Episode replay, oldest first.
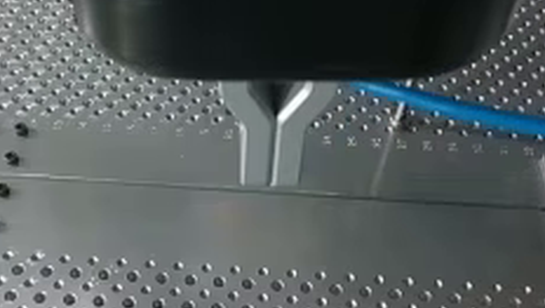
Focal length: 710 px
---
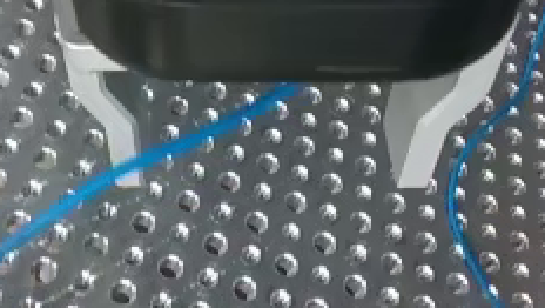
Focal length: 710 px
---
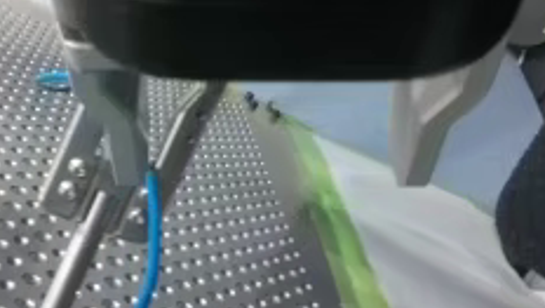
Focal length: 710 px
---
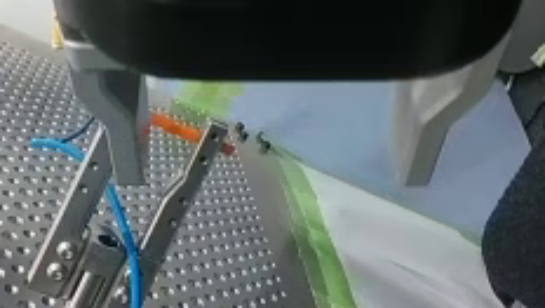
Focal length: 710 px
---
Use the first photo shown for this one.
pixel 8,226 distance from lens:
50.5cm
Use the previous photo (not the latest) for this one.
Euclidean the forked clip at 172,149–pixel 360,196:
53.4cm
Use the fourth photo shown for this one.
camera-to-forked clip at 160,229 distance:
19.2cm
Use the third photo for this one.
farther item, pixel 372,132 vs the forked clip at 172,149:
Pixel 372,132
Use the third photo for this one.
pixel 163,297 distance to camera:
37.1cm
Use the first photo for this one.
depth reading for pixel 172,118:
58.3cm
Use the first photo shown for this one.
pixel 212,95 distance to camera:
60.3cm
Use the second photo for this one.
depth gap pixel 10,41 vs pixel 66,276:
4.1cm
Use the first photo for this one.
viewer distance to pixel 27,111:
57.6cm
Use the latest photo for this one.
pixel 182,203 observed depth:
19.2cm
